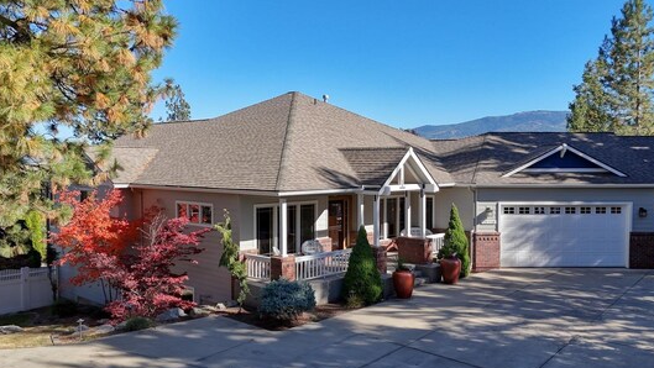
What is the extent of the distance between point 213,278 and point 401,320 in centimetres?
643

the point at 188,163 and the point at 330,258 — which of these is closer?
the point at 330,258

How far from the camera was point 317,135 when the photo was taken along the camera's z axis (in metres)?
18.7

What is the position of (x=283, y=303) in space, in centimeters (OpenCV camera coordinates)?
(-98, 273, 1163)

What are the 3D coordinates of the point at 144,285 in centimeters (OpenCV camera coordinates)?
(-489, 274, 1381)

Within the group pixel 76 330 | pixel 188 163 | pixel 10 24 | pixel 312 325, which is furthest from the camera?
pixel 188 163

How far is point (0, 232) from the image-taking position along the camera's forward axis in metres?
21.6

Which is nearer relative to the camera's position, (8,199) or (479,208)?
(8,199)

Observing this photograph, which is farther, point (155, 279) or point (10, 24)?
point (155, 279)

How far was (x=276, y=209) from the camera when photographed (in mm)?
16155

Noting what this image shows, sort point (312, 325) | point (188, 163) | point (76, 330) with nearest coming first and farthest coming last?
point (312, 325) → point (76, 330) → point (188, 163)

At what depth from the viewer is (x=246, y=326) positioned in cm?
1183

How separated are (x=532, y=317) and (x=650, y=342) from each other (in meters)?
2.54

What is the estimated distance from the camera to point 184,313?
44.6 feet

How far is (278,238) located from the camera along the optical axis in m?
16.2

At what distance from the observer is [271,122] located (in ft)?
62.4

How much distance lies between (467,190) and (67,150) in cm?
1376

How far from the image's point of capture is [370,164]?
17.0 meters

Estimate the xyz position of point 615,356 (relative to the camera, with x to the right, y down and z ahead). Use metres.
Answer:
(5.40, 3.23, 9.29)

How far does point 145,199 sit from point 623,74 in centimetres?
3957

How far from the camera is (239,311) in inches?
524

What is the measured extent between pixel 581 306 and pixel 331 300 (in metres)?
6.58

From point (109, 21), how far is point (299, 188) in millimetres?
6138
